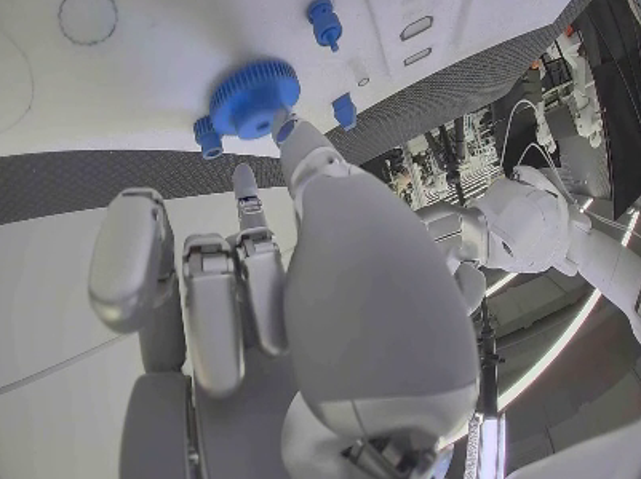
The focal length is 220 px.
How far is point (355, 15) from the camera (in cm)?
10.3
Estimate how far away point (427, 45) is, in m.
0.140
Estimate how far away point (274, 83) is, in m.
0.123
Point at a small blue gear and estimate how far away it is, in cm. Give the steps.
Position in the image: (246, 102)
Edge pixels: (220, 132), (289, 64)
Span in the image = sqrt((289 - 220)**2 + (132 - 64)**2) = 97 px
Actual span ~ 5.9 cm
Depth = focal length * actual span / span in the image = 220 * 5.9 / 97 = 13.4 cm
